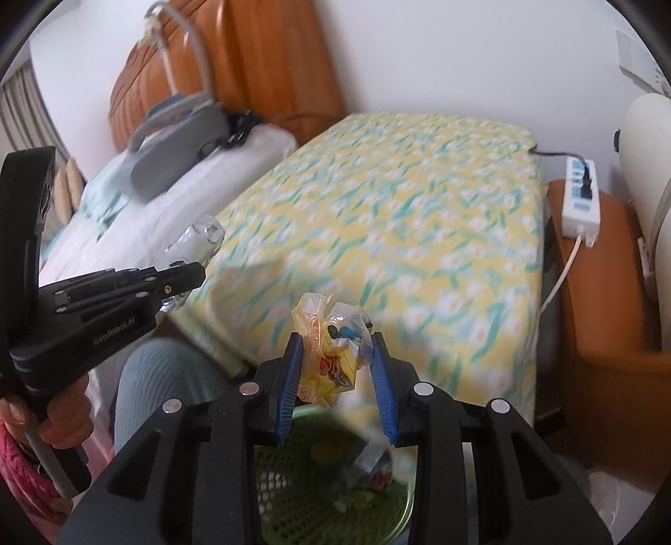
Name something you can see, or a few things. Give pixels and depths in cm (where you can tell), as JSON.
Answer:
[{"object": "green mesh trash basket", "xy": [336, 495]}, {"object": "crumpled yellow plastic wrapper", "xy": [334, 344], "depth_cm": 11.1}]

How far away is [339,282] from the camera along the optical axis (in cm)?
21.6

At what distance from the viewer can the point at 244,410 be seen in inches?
2.55

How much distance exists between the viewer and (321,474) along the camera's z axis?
1.509 feet

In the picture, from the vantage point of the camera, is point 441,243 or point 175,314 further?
point 175,314

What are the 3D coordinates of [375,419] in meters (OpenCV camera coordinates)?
(0.026, 0.091, 0.145)

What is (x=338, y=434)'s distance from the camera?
19.15 inches

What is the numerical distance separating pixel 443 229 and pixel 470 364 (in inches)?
5.10

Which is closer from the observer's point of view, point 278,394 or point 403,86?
point 278,394

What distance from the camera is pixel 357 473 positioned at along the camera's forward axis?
0.444 metres

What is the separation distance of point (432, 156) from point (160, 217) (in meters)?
0.407

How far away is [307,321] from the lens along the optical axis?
12.1cm

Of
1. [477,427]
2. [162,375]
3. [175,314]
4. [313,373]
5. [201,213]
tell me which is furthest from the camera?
[201,213]

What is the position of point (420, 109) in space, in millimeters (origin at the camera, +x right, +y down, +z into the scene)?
(184, -361, 452)

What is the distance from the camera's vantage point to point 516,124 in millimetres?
351

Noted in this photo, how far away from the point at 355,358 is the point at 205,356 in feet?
1.064

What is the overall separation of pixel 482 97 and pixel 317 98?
1.123 feet

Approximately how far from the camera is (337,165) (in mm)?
353
